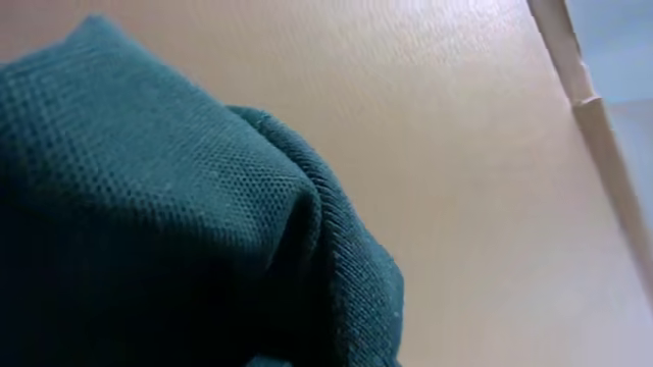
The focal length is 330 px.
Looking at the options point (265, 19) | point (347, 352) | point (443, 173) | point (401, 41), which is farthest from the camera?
point (443, 173)

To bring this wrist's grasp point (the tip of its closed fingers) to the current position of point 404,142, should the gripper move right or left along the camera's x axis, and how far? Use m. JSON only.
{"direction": "right", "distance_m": 0.085}

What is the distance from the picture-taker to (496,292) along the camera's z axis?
413 millimetres

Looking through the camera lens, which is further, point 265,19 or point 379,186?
point 379,186

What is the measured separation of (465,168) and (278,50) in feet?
0.798

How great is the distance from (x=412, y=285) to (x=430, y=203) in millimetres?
100

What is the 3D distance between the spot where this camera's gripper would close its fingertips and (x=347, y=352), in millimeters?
35

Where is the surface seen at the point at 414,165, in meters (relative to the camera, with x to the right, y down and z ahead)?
(0.097, -0.021, 0.368)

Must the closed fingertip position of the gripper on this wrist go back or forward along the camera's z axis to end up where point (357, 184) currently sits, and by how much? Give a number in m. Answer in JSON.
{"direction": "forward", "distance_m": 0.263}

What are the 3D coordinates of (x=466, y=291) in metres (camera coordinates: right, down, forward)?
(0.171, 0.131, 0.405)

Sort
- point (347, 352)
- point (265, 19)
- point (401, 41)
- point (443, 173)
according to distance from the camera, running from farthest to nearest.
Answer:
point (443, 173) > point (401, 41) > point (265, 19) > point (347, 352)

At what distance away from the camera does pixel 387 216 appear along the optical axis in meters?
0.371

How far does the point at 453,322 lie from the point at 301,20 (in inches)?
15.25

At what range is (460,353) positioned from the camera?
416 mm

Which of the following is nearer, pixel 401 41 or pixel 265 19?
pixel 265 19

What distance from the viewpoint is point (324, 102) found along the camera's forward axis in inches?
13.33

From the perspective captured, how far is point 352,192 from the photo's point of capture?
1.172 feet

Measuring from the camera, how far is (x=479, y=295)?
0.409m

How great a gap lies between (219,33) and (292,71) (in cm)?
7.5

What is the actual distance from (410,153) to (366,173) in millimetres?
54

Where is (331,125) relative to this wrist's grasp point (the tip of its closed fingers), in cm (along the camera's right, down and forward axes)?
(0.5, -9.4, 24.8)

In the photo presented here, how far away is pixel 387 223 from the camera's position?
0.372 metres

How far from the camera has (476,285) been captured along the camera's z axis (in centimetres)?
40.6

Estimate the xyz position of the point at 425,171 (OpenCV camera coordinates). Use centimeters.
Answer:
(11.0, -1.4, 37.1)

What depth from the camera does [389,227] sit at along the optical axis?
373 millimetres

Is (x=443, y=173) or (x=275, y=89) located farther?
(x=443, y=173)

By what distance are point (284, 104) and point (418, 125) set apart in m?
0.147
